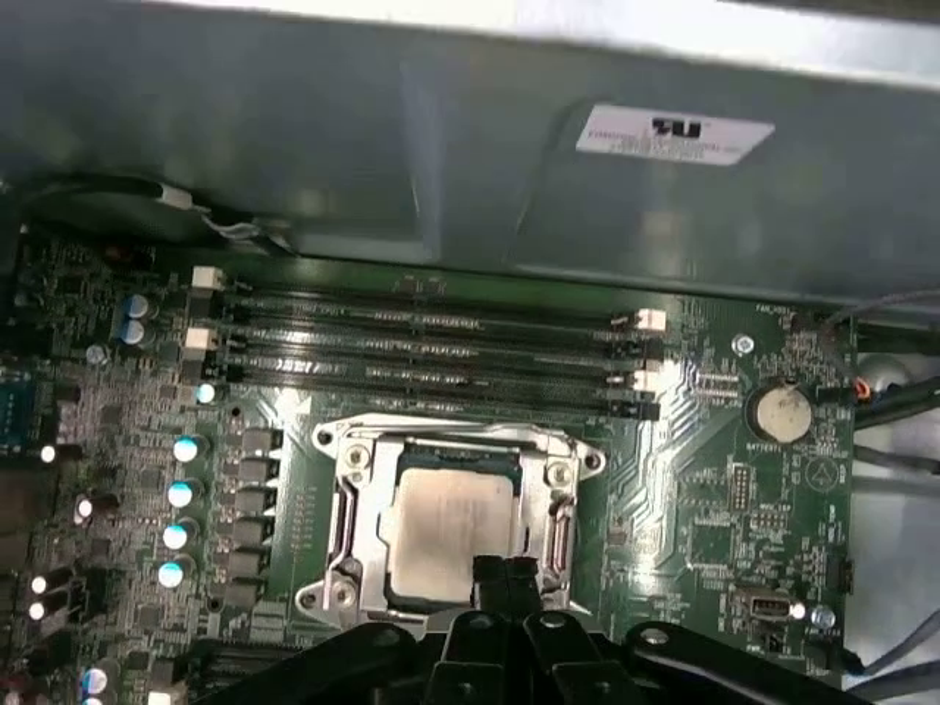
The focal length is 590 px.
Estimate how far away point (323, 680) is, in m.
0.091
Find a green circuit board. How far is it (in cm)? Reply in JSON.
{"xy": [702, 513], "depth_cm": 20.7}
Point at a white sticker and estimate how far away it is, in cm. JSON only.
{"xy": [664, 135], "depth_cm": 10.1}
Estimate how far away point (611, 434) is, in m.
0.207
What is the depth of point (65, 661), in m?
0.192
